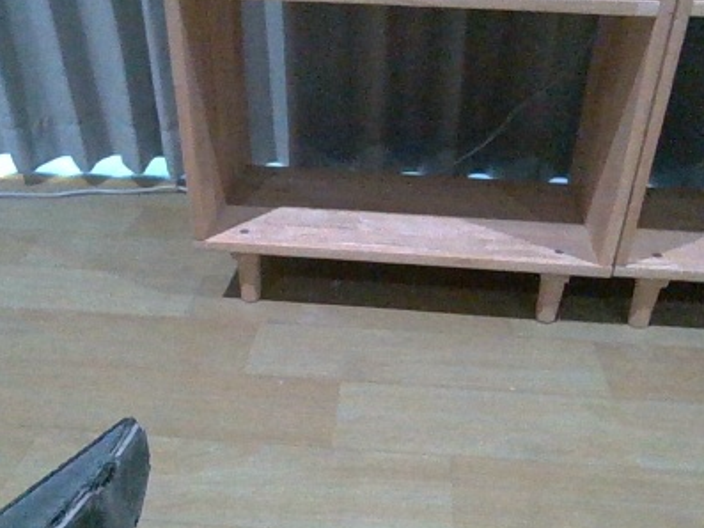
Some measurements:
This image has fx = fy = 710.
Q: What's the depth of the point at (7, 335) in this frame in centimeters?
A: 101.0 centimetres
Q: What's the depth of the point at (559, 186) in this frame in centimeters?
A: 121.4 centimetres
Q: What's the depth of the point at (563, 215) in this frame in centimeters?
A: 112.6 centimetres
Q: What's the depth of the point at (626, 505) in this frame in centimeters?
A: 76.2 centimetres
